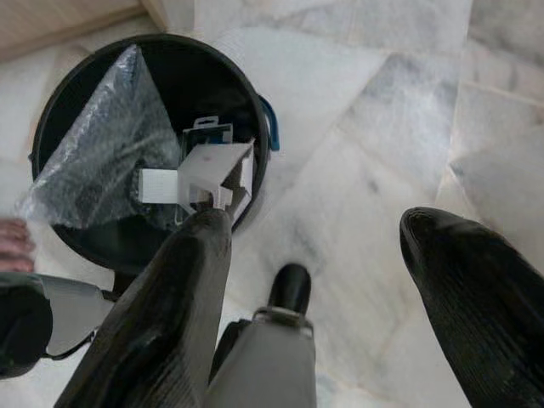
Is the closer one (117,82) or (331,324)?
(117,82)

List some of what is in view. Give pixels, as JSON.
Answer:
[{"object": "white plastic package", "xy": [208, 172]}]

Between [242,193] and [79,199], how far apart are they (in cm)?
19.7

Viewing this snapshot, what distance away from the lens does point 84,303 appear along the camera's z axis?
375 millimetres

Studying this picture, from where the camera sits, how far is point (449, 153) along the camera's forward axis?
626mm

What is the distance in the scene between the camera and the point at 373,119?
0.639 m

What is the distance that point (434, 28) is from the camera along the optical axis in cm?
63.9

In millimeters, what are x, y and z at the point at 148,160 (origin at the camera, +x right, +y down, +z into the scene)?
(-177, -57, 505)

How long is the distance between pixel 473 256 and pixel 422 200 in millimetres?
606

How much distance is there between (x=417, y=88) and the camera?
25.06 inches

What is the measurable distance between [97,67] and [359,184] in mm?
448

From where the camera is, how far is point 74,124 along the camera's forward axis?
0.414m

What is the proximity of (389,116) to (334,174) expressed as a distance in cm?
14.8

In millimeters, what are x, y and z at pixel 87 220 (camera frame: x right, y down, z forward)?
(-225, 26, 431)

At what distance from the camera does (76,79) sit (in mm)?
406

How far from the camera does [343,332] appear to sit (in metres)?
0.616

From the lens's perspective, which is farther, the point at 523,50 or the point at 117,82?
the point at 523,50

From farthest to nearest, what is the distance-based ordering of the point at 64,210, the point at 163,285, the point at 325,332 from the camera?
the point at 325,332 > the point at 64,210 > the point at 163,285
